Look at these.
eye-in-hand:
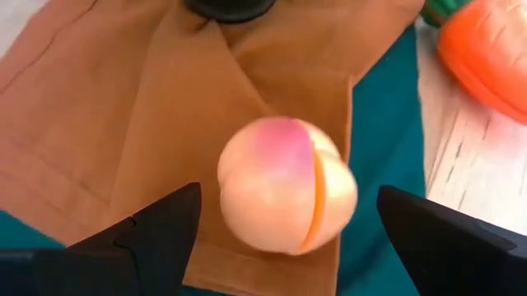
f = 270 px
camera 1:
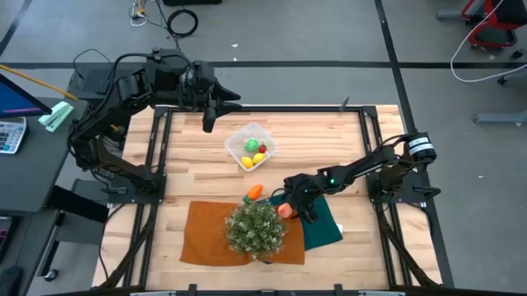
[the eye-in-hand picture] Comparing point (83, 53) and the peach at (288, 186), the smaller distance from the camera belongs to the peach at (288, 186).
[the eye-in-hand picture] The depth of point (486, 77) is 132mm.
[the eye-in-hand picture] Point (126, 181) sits 113mm from the camera.
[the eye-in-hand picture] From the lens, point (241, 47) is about 151mm away.
